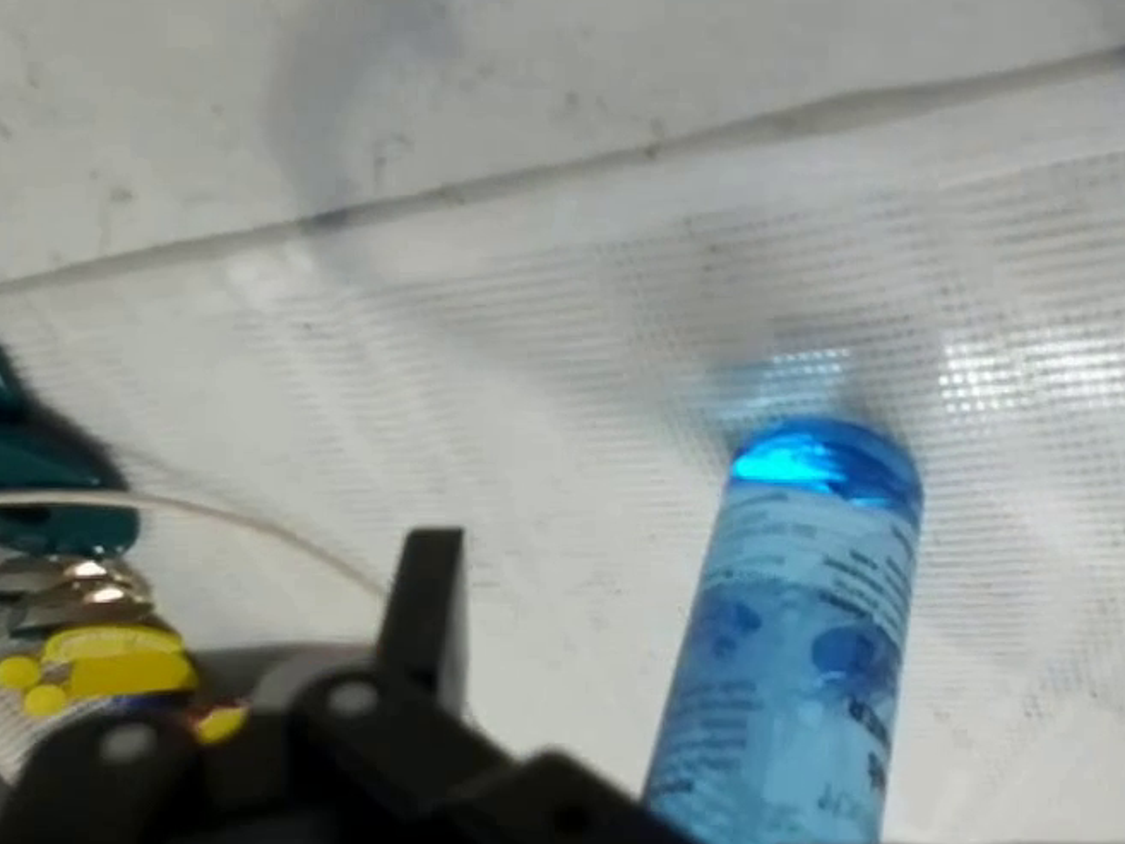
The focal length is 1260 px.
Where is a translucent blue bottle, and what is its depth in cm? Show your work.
Location: (779, 716)
Edge pixels: (689, 627), (901, 656)
Size in the image = √((901 - 689)² + (656 - 627)²) = 214 px
Real size ≈ 3.0 cm
Depth = focal length · real size / size in the image = 1260 · 3.0 / 214 = 17.7 cm
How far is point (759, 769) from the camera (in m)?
0.159
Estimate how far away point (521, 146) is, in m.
0.176
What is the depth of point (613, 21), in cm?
15.8
